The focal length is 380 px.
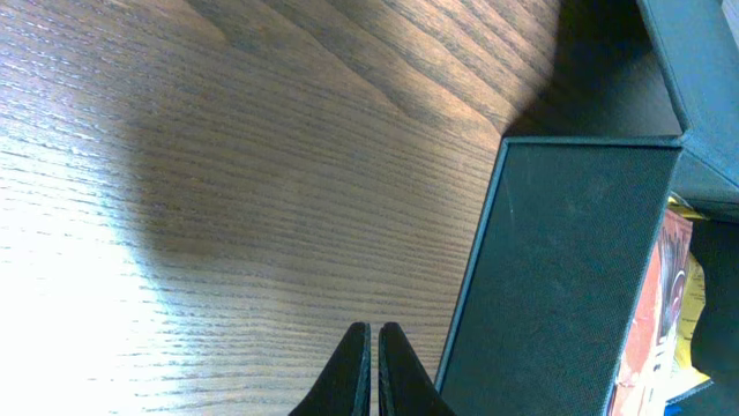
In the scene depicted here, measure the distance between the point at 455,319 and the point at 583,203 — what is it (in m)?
0.09

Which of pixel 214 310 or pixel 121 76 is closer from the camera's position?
pixel 121 76

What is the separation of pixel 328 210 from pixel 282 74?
0.184 feet

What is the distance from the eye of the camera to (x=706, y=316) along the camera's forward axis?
26.5cm

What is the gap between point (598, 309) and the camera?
0.486 feet

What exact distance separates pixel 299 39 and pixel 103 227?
93mm

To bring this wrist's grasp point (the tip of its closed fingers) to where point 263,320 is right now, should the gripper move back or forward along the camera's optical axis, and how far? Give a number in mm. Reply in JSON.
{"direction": "forward", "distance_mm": 56}

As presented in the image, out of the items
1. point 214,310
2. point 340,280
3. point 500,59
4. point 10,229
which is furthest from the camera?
point 500,59

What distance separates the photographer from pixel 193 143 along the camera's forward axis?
12.7 centimetres

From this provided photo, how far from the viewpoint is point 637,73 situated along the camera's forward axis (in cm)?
25.7

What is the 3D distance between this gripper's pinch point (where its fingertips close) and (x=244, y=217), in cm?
7.2

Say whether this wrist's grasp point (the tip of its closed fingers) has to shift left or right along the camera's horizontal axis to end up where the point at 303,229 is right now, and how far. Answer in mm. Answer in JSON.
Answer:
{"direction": "left", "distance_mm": 27}

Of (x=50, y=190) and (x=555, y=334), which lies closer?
(x=50, y=190)

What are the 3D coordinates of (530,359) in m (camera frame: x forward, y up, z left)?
(0.168, -0.068, -0.071)

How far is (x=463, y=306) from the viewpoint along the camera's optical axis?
20.8cm

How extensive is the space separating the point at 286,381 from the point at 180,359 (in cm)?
4.6

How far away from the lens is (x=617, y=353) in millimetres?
140

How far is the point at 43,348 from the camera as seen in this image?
11.6 cm

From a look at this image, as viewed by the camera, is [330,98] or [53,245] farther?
[330,98]

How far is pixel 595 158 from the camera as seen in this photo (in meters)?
0.16

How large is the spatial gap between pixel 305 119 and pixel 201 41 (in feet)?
0.14

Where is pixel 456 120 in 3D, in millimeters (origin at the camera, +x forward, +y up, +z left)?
(183, 43, -41)

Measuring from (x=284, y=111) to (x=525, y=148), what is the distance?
0.12 metres

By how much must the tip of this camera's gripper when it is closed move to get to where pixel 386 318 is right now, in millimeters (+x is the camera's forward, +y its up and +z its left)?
(88, -20, -8)

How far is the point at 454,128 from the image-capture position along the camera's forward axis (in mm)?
183

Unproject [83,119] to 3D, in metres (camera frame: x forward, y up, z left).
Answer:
(0.111, 0.027, 0.087)

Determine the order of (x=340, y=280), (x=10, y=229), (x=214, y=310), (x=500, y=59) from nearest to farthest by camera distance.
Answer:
(x=10, y=229) → (x=214, y=310) → (x=340, y=280) → (x=500, y=59)
